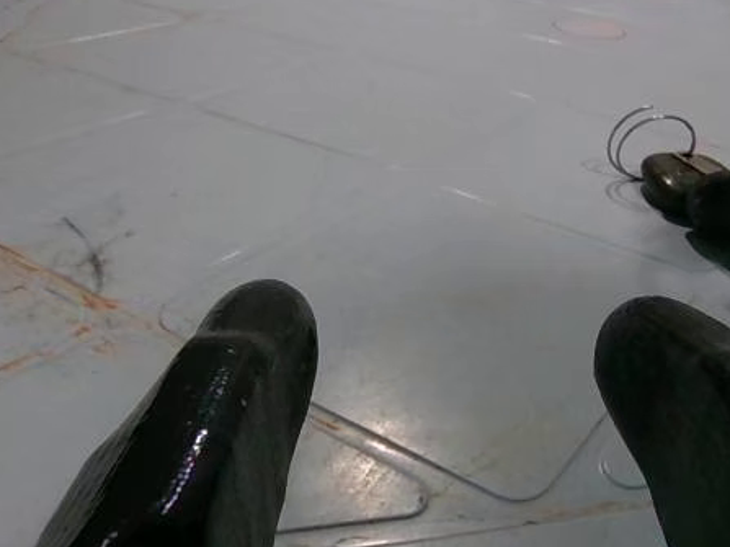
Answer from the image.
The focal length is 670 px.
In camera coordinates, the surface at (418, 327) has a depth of 17.2 centimetres.
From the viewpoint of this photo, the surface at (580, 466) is 13.6 centimetres away.
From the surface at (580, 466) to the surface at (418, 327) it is 5.4 centimetres.
